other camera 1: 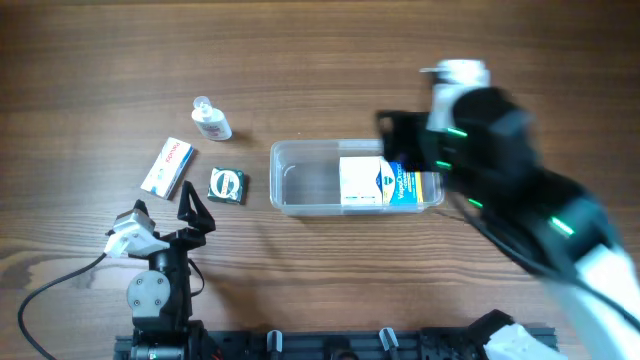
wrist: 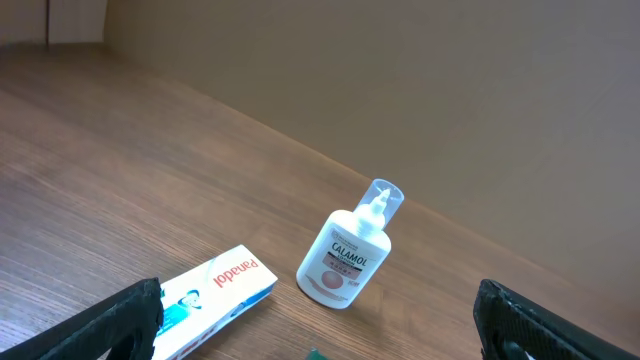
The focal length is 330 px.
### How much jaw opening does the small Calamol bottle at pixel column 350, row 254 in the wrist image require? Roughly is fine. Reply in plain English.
I'd put it at 61 mm.

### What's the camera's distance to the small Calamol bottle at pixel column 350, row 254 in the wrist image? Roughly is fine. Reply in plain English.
Depth: 287 mm.

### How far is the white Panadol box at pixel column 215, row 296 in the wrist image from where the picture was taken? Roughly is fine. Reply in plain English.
That's 245 mm.

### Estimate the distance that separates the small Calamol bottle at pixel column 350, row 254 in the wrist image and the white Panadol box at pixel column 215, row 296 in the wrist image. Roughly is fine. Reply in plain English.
Around 116 mm, point to point.

